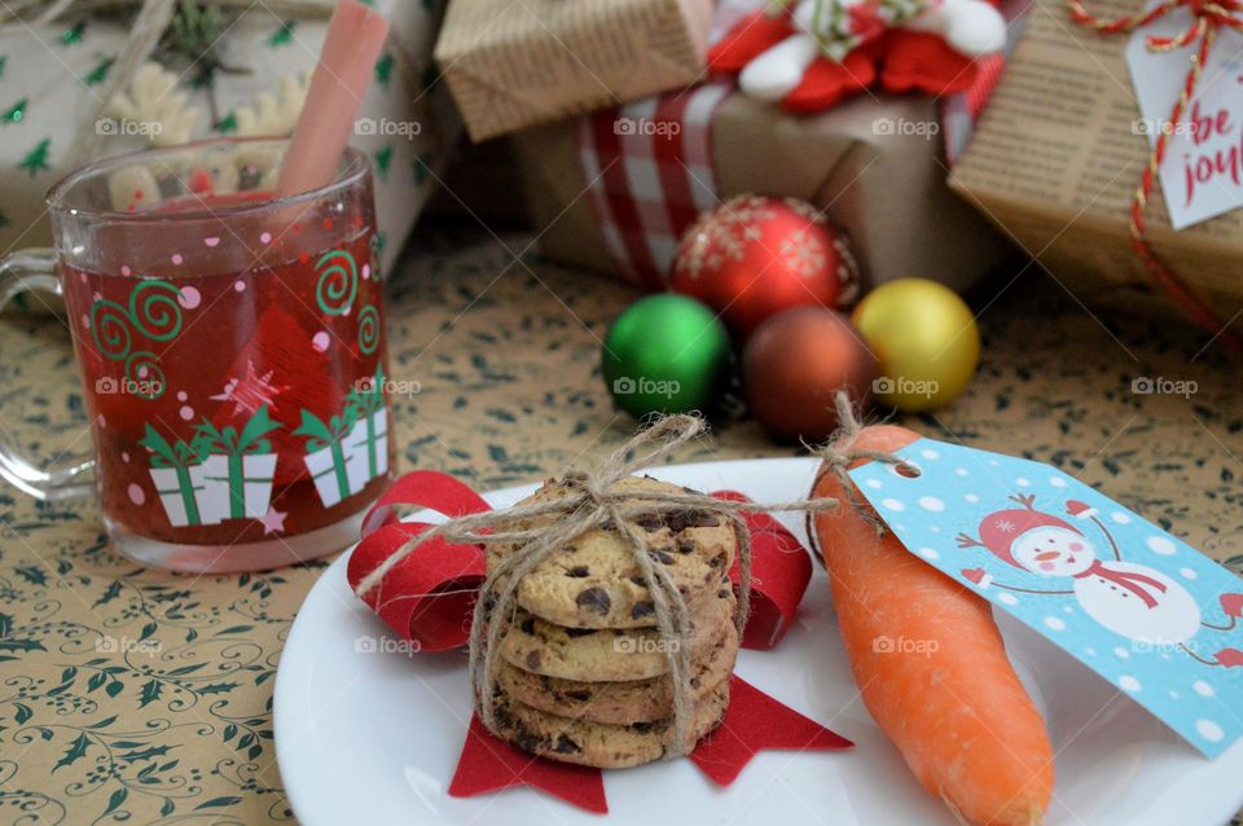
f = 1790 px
Query: Would the red and white checkered ribbon at pixel [651, 176] make it through a 2.1 cm-wide passage? True or false?
Result: False
Query: Any idea how far the wrapped gift box at pixel [780, 158] is from the chocolate chip cookie at pixel [613, 565]?
Result: The chocolate chip cookie at pixel [613, 565] lies at a distance from the wrapped gift box at pixel [780, 158] of about 26.1 cm.
Query: From the camera's point of view, which is nearer: the wrapped gift box at pixel [780, 158] or the chocolate chip cookie at pixel [613, 565]?
Result: Between the chocolate chip cookie at pixel [613, 565] and the wrapped gift box at pixel [780, 158], the nearer to the camera turns out to be the chocolate chip cookie.
Query: Tell me the actual length of the chocolate chip cookie at pixel [613, 565].
Result: The actual length of the chocolate chip cookie at pixel [613, 565] is close to 5.3 cm.
